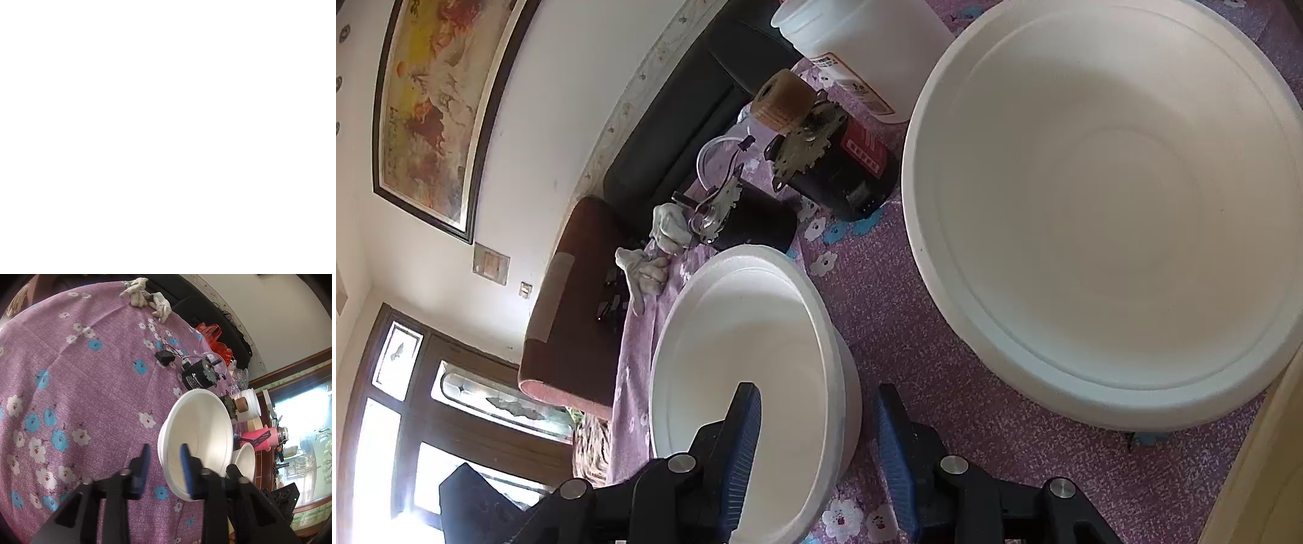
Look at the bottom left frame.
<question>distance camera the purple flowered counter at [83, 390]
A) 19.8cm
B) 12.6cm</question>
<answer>B</answer>
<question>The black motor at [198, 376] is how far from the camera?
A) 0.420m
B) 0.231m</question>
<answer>B</answer>
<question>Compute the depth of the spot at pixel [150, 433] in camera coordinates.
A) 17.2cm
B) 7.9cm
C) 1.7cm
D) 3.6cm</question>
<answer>A</answer>
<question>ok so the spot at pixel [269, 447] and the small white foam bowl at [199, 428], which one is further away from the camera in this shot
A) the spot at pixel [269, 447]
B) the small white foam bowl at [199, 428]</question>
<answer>A</answer>
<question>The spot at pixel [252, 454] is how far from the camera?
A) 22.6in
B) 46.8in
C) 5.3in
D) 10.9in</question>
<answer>D</answer>
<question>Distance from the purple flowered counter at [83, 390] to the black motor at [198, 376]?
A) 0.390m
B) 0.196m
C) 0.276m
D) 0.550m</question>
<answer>B</answer>
